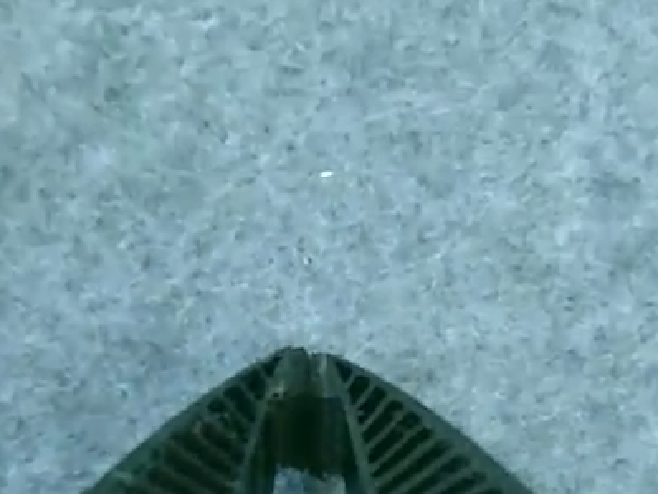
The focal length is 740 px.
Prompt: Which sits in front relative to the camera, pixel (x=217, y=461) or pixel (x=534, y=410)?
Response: pixel (x=217, y=461)

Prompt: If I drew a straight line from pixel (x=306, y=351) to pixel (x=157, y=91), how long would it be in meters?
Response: 0.050 meters

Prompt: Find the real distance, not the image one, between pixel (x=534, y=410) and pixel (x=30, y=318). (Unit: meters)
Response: Around 0.087 meters, point to point.

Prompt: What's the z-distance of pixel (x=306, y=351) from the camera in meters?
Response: I'd estimate 0.129 meters.

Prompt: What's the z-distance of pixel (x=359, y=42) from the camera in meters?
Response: Estimated at 0.126 meters.

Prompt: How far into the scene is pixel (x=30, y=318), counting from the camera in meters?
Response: Estimated at 0.126 meters.

